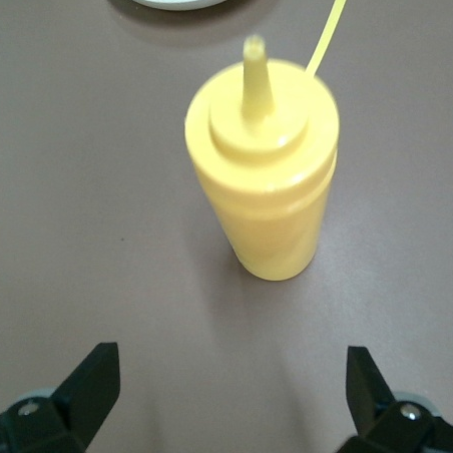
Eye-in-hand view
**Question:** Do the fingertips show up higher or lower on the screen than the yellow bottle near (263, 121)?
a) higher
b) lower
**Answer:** b

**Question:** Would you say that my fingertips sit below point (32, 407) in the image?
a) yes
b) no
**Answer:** b

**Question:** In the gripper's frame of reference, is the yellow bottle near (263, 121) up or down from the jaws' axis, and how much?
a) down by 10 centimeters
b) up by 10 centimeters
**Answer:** b

